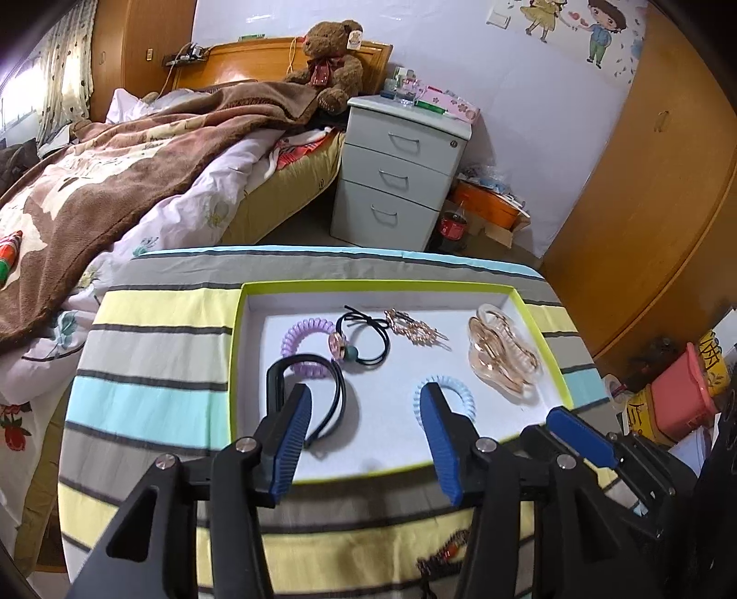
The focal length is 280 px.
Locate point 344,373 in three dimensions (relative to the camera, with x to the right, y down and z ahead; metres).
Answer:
(-0.015, 0.044, 0.216)

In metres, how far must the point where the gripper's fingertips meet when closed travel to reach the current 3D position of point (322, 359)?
0.071

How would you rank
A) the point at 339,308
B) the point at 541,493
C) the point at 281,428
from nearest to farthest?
the point at 541,493
the point at 281,428
the point at 339,308

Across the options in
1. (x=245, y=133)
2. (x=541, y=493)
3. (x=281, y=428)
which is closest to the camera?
(x=541, y=493)

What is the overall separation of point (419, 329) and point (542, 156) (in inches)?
50.18

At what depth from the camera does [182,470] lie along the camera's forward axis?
6.3 centimetres

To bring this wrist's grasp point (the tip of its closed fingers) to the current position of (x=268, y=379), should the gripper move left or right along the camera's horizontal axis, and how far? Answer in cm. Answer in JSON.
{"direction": "left", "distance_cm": 6.4}

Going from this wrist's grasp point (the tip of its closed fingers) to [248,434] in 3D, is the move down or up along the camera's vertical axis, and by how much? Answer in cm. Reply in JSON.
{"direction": "down", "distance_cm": 4.4}

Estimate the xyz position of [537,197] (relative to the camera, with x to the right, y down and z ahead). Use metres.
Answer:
(0.837, -0.578, 1.099)

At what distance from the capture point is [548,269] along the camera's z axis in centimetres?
117.1

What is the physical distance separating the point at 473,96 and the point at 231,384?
1.360m

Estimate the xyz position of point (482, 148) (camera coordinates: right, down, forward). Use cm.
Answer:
(53.9, -76.9, 104.2)

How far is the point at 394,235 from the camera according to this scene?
3.398ft

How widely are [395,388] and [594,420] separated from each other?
0.247 metres

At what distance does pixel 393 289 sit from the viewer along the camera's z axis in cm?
25.3

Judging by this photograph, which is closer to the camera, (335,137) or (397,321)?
(397,321)

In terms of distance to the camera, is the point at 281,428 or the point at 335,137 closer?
the point at 281,428

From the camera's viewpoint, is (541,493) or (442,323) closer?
(541,493)

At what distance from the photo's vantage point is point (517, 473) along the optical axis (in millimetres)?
62

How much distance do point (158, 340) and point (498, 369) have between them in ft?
0.969

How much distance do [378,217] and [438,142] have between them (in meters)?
0.364

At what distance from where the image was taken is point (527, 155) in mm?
982

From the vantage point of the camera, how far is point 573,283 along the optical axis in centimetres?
89.0

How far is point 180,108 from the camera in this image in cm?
71.8

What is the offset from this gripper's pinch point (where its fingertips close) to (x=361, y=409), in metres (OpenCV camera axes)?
(-0.002, 0.033, 0.070)

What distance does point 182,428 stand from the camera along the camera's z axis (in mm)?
161

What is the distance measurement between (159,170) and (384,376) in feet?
2.343
